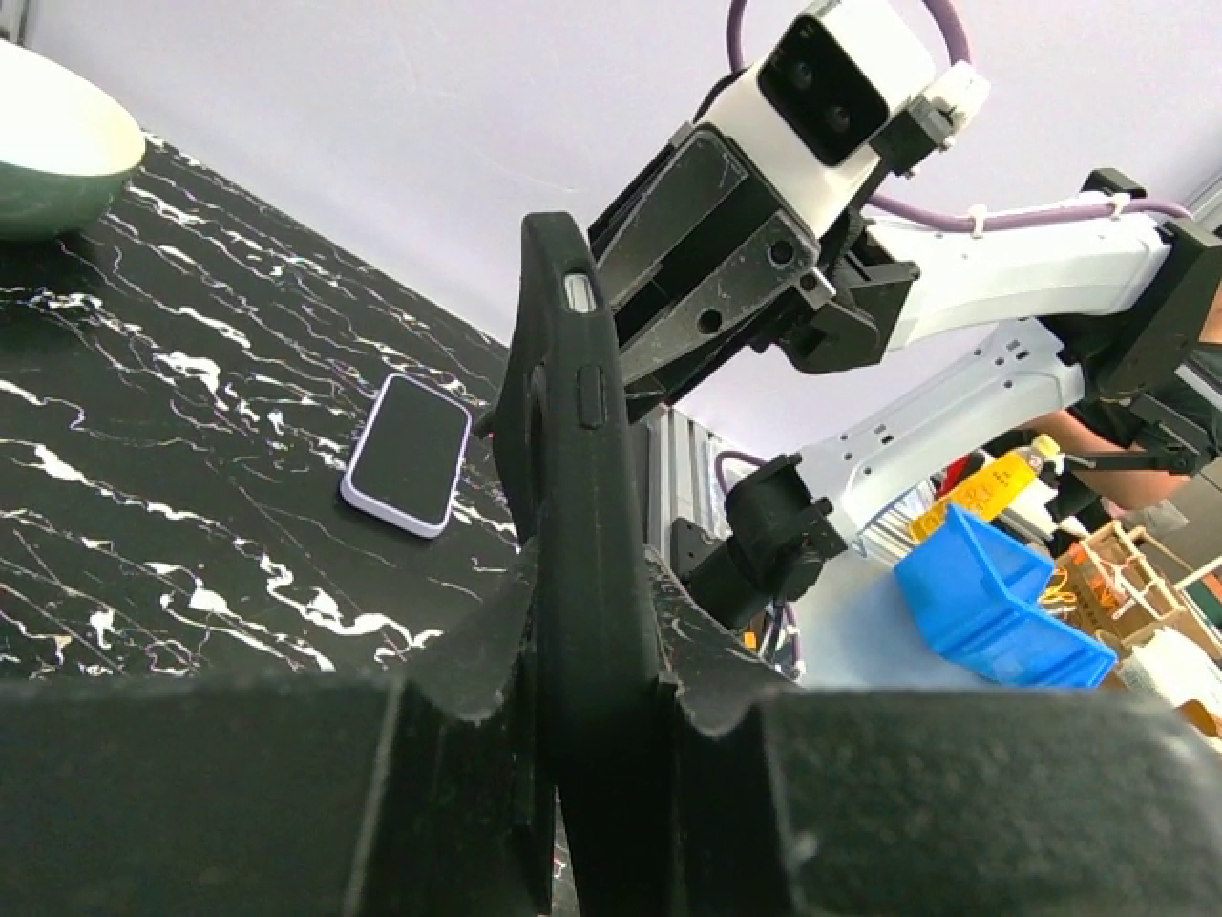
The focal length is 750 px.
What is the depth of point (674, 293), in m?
0.257
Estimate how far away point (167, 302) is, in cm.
52.7
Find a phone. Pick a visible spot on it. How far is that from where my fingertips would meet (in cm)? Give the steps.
Where the fingertips would meet: at (604, 562), depth ≈ 14.9 cm
Phone: at (401, 478), depth ≈ 52.4 cm
Ahead = object depth − fingertip depth = 52.4 − 14.9 = 37.5 cm
Right of the fingertips ≈ -14.7 cm
Down from the fingertips ≈ -1.0 cm
Total distance = √(ahead² + right² + down²) = √(37.5² + (-14.7)² + (-1.0)²) = 40.3 cm
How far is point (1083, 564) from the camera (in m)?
3.356
